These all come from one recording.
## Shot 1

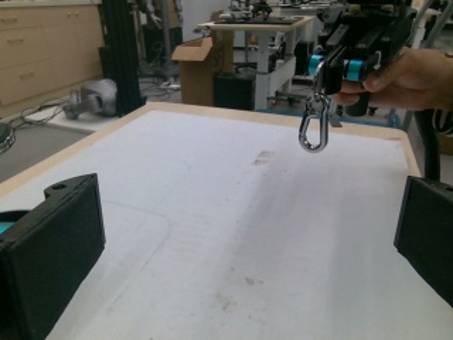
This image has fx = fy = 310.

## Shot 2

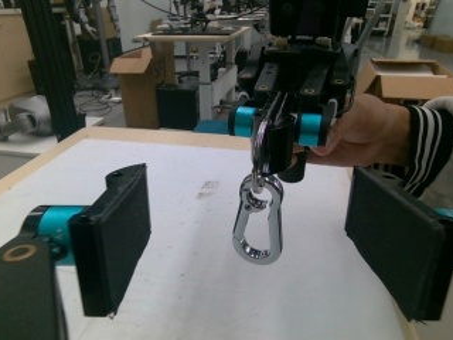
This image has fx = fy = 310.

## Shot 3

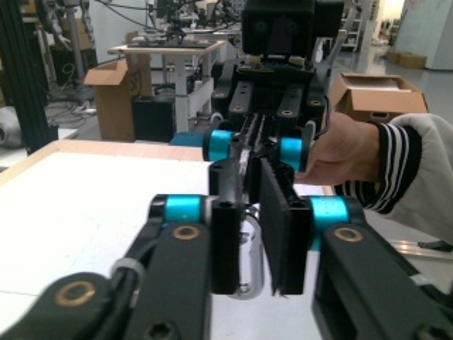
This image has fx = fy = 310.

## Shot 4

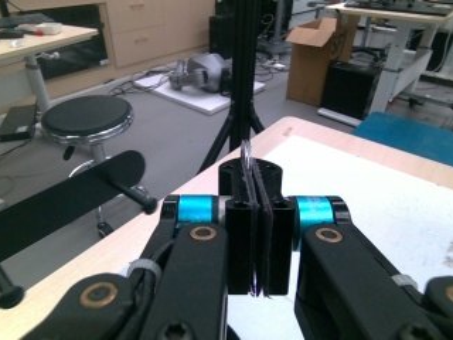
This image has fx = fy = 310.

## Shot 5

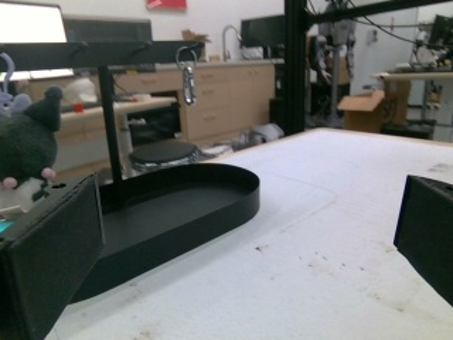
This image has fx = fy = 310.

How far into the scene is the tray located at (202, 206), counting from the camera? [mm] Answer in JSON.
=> {"value_mm": 381}
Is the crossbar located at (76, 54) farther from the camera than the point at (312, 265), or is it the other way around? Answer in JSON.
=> {"value": "crossbar located at (76, 54)"}
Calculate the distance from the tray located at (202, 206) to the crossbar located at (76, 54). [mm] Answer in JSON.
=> {"value_mm": 214}
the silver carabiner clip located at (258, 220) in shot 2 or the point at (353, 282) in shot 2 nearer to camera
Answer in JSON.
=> {"value": "point at (353, 282) in shot 2"}
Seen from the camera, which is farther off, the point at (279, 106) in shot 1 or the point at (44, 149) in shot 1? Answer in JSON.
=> {"value": "point at (279, 106) in shot 1"}
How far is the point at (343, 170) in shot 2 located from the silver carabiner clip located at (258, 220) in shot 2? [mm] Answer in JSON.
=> {"value_mm": 199}
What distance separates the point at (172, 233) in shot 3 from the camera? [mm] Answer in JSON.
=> {"value_mm": 68}
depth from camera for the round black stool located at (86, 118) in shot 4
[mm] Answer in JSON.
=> {"value_mm": 1054}
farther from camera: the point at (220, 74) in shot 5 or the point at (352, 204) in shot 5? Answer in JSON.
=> {"value": "point at (220, 74) in shot 5"}
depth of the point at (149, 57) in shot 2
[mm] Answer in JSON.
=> {"value_mm": 2180}
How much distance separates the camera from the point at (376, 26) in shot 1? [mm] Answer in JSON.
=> {"value_mm": 275}
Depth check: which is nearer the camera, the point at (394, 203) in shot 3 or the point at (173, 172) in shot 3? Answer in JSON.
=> {"value": "point at (394, 203) in shot 3"}
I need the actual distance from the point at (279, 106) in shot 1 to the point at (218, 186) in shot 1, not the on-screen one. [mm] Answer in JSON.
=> {"value_mm": 2401}
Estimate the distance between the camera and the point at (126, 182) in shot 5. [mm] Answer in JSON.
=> {"value_mm": 394}
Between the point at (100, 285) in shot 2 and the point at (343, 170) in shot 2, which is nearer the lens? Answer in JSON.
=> {"value": "point at (100, 285) in shot 2"}
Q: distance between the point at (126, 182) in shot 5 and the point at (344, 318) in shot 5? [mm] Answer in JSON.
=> {"value_mm": 292}
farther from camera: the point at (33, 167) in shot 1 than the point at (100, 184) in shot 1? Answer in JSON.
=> {"value": true}
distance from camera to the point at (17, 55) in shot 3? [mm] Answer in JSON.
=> {"value_mm": 1162}
